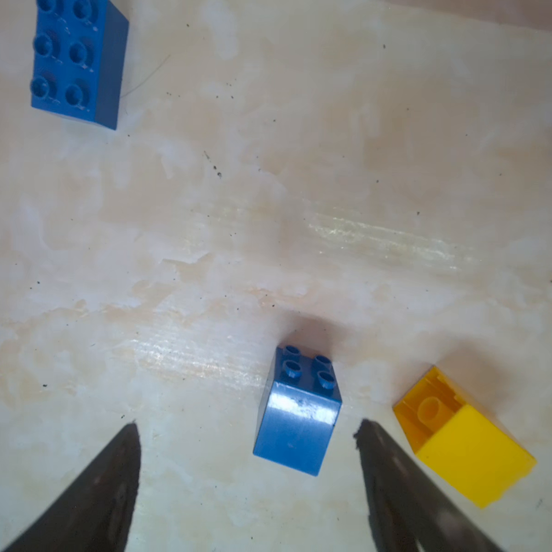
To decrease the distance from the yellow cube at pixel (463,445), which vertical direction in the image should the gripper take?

Down

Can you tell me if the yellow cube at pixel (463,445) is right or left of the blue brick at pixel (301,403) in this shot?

Right

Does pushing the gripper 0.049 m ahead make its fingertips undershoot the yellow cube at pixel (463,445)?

Nope

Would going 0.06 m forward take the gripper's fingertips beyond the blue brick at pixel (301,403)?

Yep

